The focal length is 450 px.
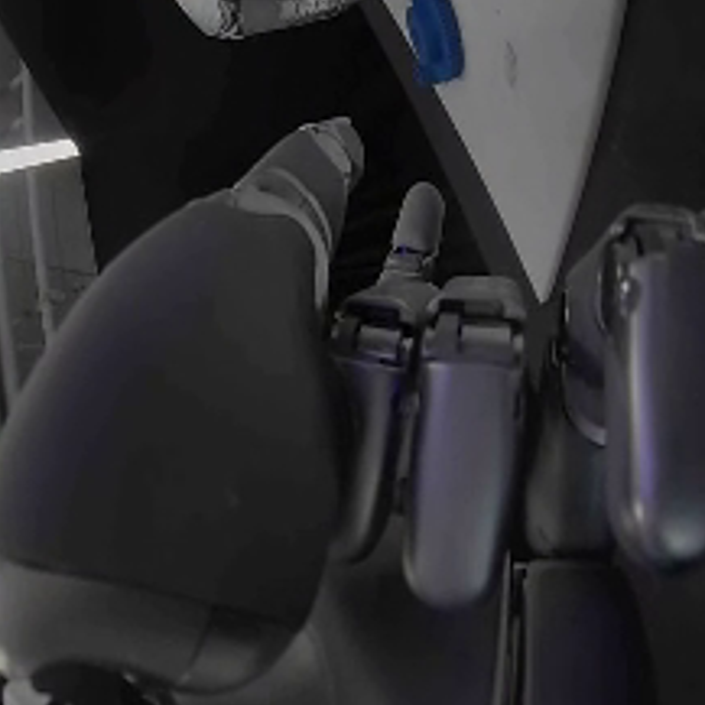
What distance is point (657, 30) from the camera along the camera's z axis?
0.100 m

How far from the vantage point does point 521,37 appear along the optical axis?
17.1 centimetres

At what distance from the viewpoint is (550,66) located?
0.521 ft

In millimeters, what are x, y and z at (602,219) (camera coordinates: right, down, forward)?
(113, -42, 178)

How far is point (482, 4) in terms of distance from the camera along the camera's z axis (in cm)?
19.3

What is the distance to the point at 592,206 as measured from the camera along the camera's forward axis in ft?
0.598

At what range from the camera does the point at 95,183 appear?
129.1cm

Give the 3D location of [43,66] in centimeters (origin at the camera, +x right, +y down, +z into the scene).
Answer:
(-106.7, -76.7, 113.4)

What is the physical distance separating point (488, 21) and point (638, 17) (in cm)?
10.6

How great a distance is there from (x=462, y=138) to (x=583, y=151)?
17.5 centimetres

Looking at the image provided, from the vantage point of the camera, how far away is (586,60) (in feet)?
0.435

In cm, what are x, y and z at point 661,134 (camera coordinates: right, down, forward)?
(10.3, -5.0, 11.9)

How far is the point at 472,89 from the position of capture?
0.259 metres

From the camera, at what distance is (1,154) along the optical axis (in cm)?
165.0

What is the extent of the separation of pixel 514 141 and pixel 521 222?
0.167 ft

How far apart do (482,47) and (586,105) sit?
9.4 centimetres
